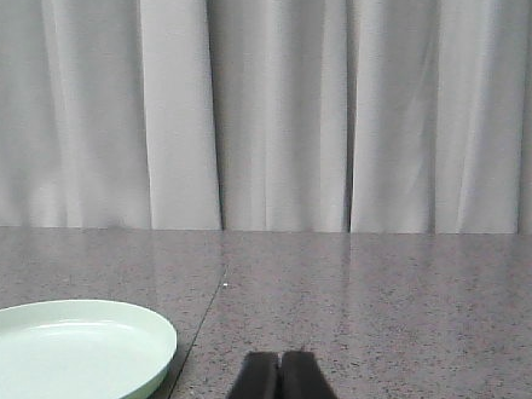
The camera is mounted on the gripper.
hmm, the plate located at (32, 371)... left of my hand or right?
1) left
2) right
1
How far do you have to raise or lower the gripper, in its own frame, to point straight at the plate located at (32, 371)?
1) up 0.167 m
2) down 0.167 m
2
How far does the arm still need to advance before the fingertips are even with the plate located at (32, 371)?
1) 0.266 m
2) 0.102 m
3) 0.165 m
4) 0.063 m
1
